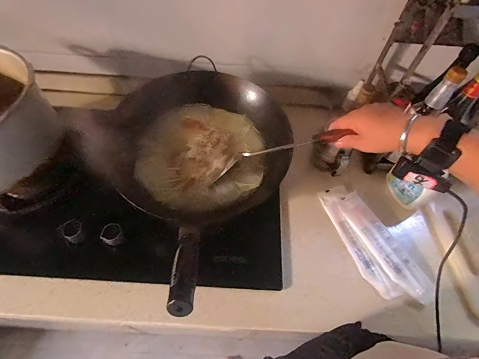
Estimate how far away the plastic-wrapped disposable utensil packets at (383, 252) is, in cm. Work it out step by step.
Endpoints: (329, 189), (424, 305)
Actual size ≈ 31.4 cm
Apparent size = √((424 − 329)² + (305 − 189)²) = 150 px
Focal length ≈ 290 px
Depth = focal length × actual size / apparent size = 290 × 31.4 / 150 = 60.7 cm
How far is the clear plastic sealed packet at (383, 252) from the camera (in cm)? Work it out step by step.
Endpoints: (344, 196), (429, 301)
Actual size ≈ 28.4 cm
Apparent size = √((429 − 344)² + (301 − 196)²) = 135 px
Depth = focal length × actual size / apparent size = 290 × 28.4 / 135 = 61.0 cm
